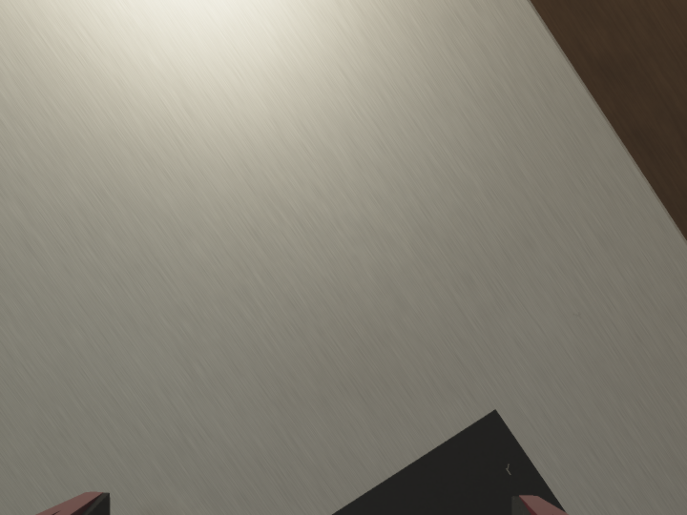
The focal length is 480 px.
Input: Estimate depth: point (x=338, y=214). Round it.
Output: 19 cm
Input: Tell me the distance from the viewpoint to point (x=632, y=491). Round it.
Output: 19 cm
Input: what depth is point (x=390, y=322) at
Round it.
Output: 19 cm
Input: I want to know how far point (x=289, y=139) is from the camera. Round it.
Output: 19 cm
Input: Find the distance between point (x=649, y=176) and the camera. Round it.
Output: 57 cm
